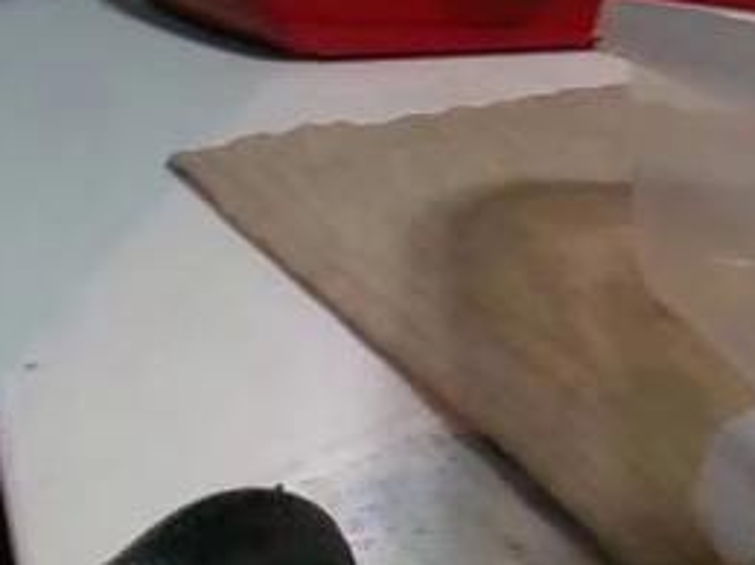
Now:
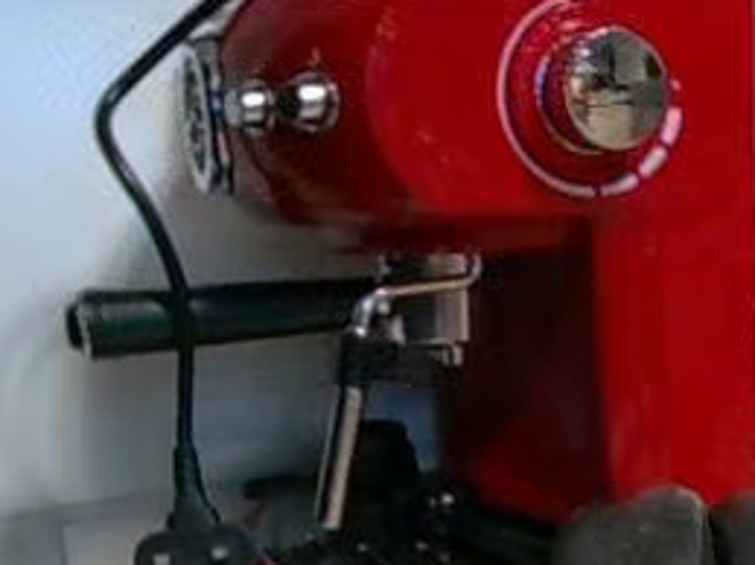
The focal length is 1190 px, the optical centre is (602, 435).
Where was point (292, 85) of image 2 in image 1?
out of view
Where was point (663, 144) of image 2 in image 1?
out of view
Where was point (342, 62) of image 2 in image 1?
out of view
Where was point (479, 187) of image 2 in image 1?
out of view
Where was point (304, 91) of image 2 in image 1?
out of view
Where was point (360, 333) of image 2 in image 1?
out of view
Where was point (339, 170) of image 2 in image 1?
out of view
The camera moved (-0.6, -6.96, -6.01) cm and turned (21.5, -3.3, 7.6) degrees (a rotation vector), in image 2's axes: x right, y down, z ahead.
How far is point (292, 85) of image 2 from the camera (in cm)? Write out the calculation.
Match in image 1: out of view, so can't triangulate
Estimated depth ~ 42.9 cm
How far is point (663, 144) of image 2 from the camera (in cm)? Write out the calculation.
Match in image 1: out of view, so can't triangulate
Estimated depth ~ 47.3 cm
